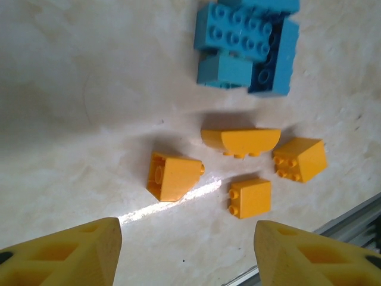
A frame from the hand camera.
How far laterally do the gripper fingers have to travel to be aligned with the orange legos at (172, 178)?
Left: 0.4 inches.
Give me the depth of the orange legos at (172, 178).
Approximately 6.4 inches.
